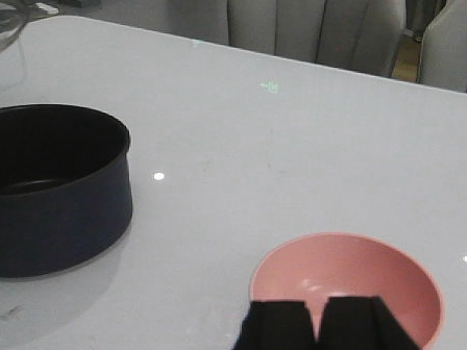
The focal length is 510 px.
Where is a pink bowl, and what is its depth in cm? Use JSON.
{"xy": [313, 268], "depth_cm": 40.7}
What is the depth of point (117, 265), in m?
0.442
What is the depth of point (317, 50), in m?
1.428
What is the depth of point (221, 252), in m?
0.467
